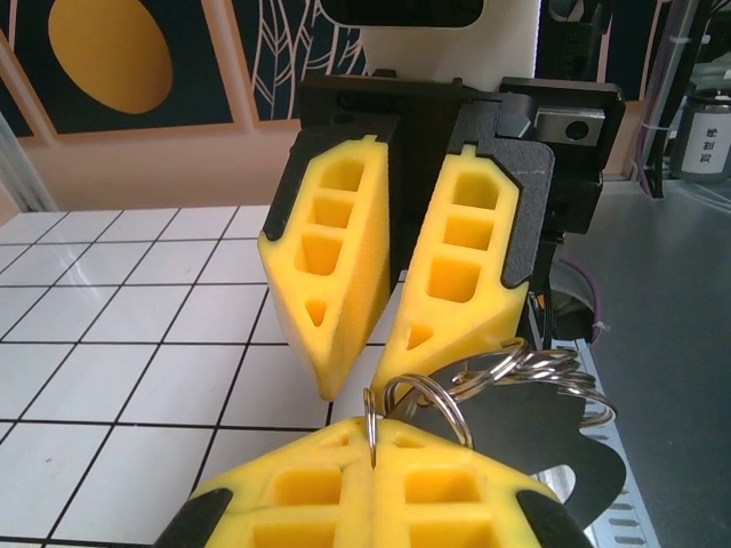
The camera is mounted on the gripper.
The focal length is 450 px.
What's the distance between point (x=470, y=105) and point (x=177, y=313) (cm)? 48.4 centimeters
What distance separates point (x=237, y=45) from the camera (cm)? 63.1 centimeters
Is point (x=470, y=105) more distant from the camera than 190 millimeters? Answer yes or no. no
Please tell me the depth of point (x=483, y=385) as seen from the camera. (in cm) 9.3 centimeters
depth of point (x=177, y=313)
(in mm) 528 millimeters
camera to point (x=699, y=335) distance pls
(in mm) 434 millimeters
